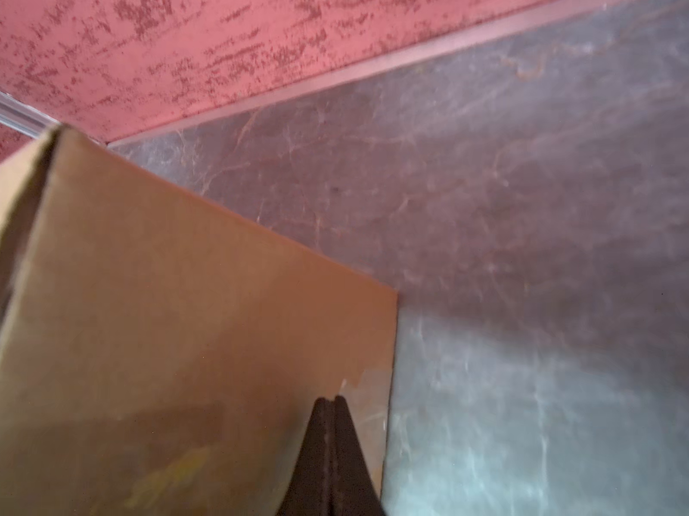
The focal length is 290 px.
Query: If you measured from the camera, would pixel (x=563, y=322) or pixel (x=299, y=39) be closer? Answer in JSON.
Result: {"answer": "pixel (x=563, y=322)"}
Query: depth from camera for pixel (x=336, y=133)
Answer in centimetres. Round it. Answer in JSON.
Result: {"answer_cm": 24}
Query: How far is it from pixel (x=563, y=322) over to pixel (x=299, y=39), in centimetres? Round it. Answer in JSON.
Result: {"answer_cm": 28}
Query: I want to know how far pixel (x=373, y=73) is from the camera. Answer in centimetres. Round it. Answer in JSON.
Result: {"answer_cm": 24}
